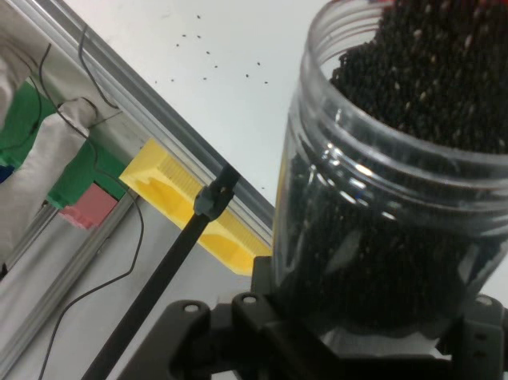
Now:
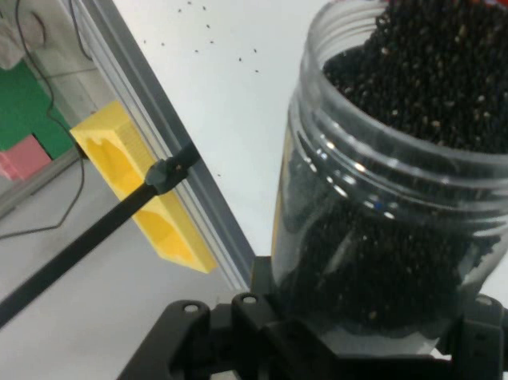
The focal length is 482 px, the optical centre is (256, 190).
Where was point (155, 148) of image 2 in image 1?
[199, 174]
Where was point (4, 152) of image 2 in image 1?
[74, 206]
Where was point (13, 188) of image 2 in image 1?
[90, 236]
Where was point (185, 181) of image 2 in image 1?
[235, 198]
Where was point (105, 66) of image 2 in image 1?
[131, 111]
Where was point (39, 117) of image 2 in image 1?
[96, 165]
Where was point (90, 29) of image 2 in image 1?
[109, 81]
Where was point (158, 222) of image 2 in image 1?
[223, 241]
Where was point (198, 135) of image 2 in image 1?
[231, 155]
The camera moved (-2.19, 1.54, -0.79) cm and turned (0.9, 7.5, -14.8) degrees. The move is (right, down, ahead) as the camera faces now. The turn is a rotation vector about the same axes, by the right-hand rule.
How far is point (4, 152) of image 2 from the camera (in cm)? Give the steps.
In image 1: (74, 206)
Lens distortion: small
Corrected for the turn = (74, 206) rotated by (-0.9, -7.5, 14.8) degrees = (0, 156)
Parallax in x = 0 - 4 = -4 px, too small to triangulate
Estimated depth: about 195.8 cm
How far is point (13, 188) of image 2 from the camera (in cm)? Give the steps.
In image 1: (90, 236)
Lens distortion: small
Corrected for the turn = (90, 236) rotated by (-0.9, -7.5, 14.8) degrees = (8, 191)
Parallax in x = 8 - 13 = -5 px, too small to triangulate
Estimated depth: about 200.2 cm
